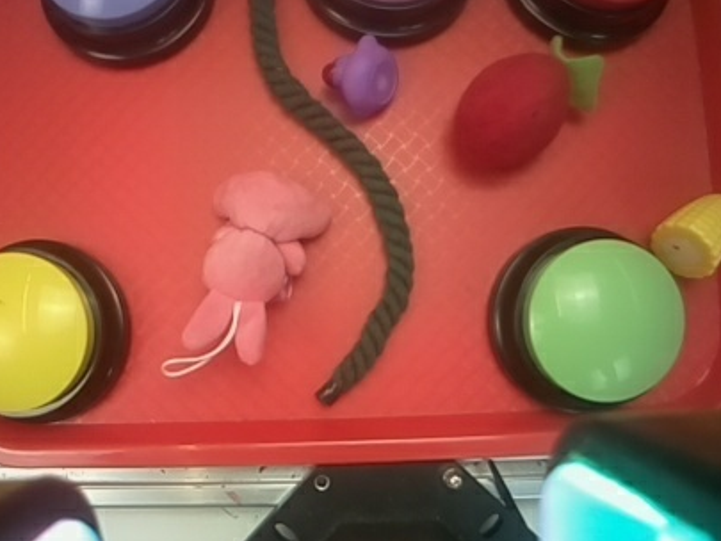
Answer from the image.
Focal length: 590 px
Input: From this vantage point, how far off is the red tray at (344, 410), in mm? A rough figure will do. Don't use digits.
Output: Two hundred seventy-six millimetres
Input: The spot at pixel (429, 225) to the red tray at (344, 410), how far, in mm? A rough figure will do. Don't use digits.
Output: Ninety-eight millimetres
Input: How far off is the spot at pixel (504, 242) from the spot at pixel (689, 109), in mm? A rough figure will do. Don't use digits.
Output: One hundred twenty-four millimetres
